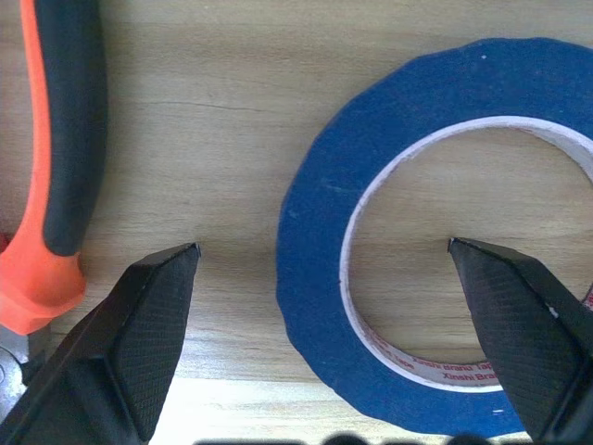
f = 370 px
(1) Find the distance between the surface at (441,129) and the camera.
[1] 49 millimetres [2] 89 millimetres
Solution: 2
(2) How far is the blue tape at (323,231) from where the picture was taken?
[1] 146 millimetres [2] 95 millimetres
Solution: 2
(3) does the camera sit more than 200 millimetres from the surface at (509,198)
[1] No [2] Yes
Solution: 1
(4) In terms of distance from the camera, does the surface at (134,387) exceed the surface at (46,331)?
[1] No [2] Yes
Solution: 1
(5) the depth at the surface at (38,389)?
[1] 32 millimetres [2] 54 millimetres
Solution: 2
